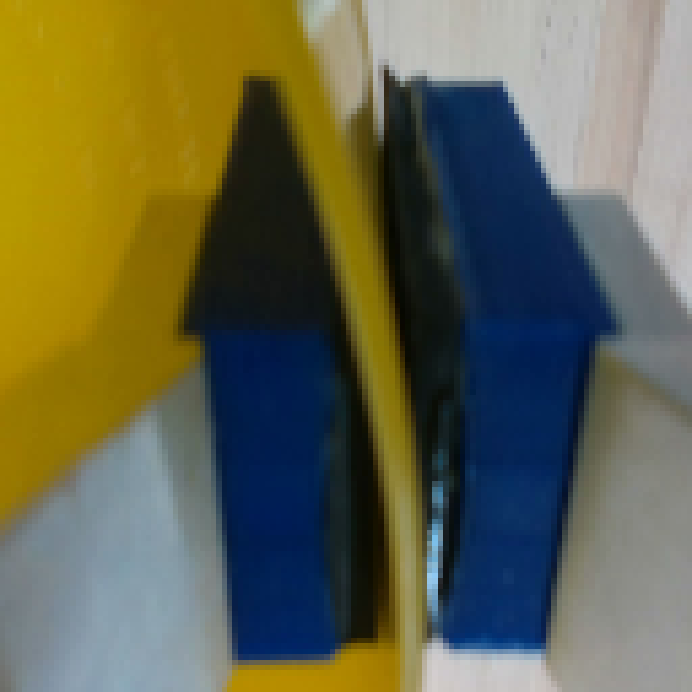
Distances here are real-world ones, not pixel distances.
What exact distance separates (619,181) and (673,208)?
0.03 meters

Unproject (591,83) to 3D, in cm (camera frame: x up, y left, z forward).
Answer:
(9.7, -12.1, 33.4)

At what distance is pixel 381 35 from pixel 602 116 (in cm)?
11.8

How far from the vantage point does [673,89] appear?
0.34 m

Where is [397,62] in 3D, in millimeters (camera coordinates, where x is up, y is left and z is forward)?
(102, -24, 324)

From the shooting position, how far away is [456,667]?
0.50 metres

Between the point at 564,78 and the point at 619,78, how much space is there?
2.7 cm

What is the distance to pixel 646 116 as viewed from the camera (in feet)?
1.12

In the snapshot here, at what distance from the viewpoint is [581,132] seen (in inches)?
13.48

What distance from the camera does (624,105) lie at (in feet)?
1.11

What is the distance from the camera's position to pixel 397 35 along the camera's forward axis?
318mm

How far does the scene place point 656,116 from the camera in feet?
1.12

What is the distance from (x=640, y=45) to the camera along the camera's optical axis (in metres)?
0.33

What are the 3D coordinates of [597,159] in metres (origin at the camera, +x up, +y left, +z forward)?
(0.071, -0.129, 0.347)

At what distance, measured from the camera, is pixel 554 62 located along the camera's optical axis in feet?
1.08
